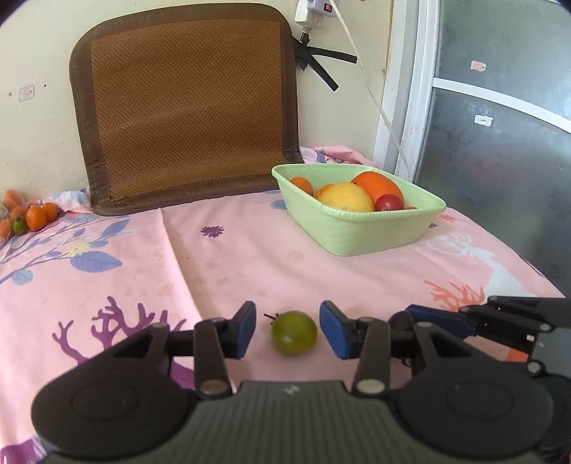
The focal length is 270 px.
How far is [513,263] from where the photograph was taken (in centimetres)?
27.2

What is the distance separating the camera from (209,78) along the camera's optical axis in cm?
34.7

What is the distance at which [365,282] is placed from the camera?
219 mm

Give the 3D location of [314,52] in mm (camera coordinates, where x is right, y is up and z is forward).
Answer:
(43, 375, 415)

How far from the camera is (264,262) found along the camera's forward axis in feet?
0.76

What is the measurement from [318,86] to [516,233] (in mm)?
489

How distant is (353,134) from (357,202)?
41.2cm

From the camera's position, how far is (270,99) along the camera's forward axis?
16.17 inches

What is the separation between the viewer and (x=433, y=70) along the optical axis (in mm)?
420

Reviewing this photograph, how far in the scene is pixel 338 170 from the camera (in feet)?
1.21

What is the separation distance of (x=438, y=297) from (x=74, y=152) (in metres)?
0.53

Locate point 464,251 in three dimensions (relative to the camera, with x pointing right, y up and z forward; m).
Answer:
(0.216, -0.008, 0.283)

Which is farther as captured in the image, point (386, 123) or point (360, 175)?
point (386, 123)

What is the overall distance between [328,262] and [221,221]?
0.13 metres

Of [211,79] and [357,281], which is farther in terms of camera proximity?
[211,79]

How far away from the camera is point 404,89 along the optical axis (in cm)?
51.1

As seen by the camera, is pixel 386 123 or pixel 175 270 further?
pixel 386 123

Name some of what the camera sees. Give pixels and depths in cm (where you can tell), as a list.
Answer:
- pink printed tablecloth (250, 250): 24.6 cm
- stem (269, 316)
- pale green plastic basket (357, 232): 22.6 cm
